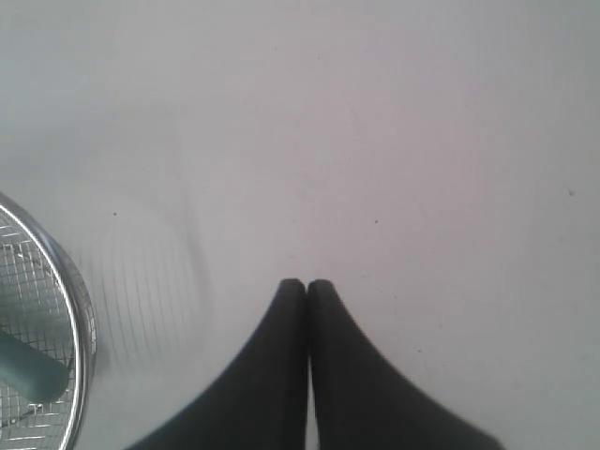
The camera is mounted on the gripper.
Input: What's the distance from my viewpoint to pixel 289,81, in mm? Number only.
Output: 269
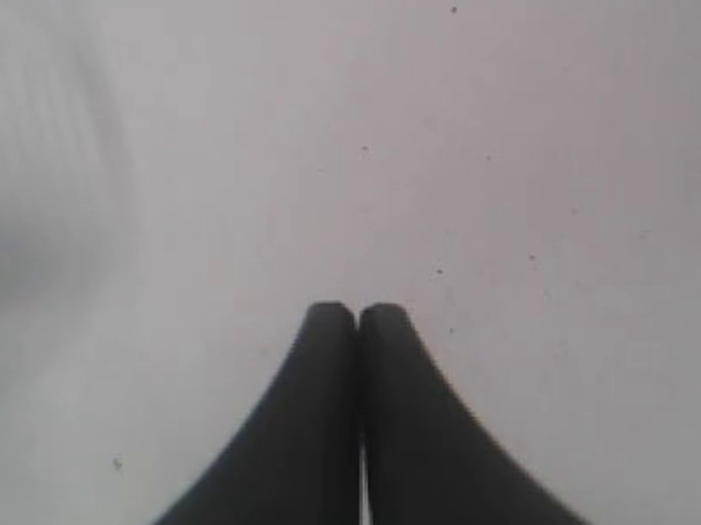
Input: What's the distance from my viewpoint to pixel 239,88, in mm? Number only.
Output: 246
